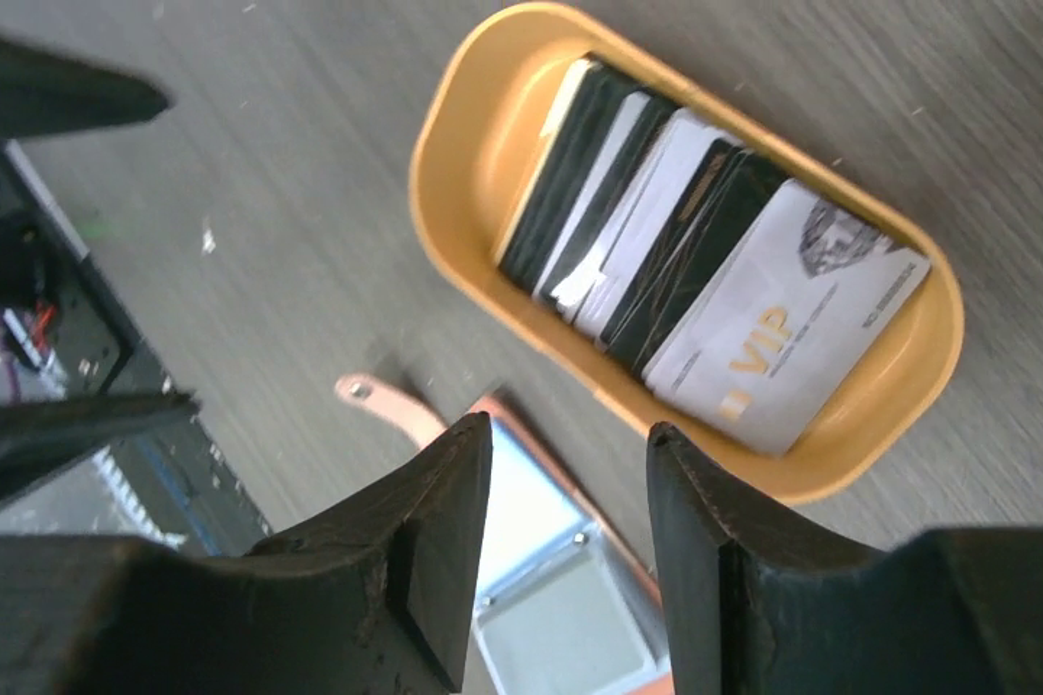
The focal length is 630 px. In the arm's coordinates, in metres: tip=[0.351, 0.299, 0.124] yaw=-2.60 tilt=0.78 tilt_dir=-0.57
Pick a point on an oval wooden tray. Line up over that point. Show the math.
Oval wooden tray: at (472, 158)
Spot straight below the gripper: (665, 363)
Gap right in the picture ~ -0.085 m
Gap up in the picture ~ 0.077 m
Picture right, in the arm's axes = (cos(yaw), sin(yaw)) = (cos(-2.60), sin(-2.60)) = (-0.857, -0.516)
Picture up, in the arm's axes = (-sin(yaw), cos(yaw)) = (0.516, -0.857)
Move = gap right * picture right + gap up * picture up = -0.085 * (-0.857, -0.516) + 0.077 * (0.516, -0.857) = (0.113, -0.022) m
New position = tip + move = (0.351, 0.299) + (0.113, -0.022) = (0.464, 0.277) m
Distance to move = sqrt(0.113**2 + (-0.022)**2) = 0.115 m
Lined up before the move (within 0.02 m)? 0.115 >= 0.02, so no
